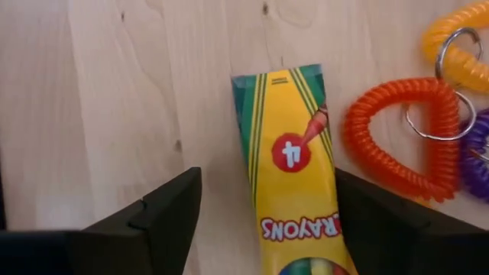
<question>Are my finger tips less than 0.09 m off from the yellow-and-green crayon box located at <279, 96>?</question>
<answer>yep</answer>
